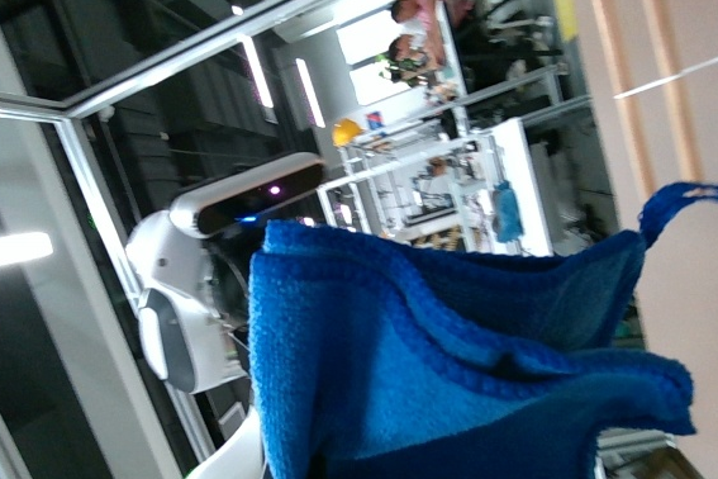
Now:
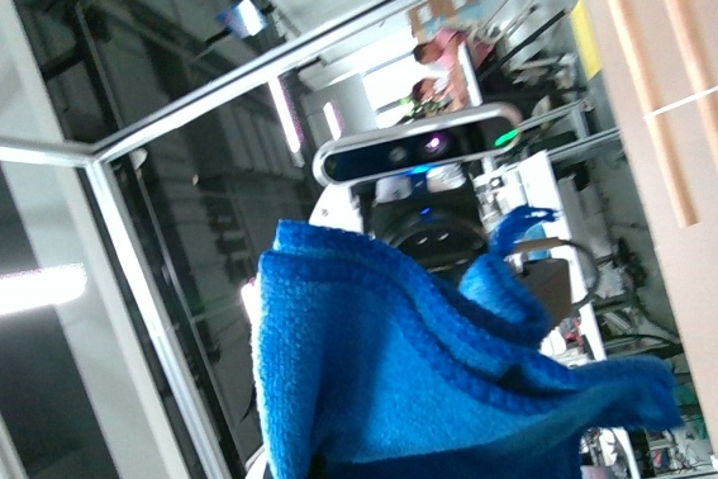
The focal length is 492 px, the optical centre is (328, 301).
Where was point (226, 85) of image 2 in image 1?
[200, 44]
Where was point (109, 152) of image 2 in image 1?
[81, 109]
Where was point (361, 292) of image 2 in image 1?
moved
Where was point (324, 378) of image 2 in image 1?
moved
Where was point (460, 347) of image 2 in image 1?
moved
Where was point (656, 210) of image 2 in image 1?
[621, 184]
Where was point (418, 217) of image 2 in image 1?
moved
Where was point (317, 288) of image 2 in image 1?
moved
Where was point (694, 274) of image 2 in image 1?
hidden
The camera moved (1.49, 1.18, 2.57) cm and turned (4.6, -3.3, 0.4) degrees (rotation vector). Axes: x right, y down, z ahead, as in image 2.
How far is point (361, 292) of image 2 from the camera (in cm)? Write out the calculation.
Same point in image 1: it moved, so can't triangulate
Estimated depth ~ 13.1 cm
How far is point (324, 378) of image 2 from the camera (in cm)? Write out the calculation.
Same point in image 1: it moved, so can't triangulate
Estimated depth ~ 14.0 cm
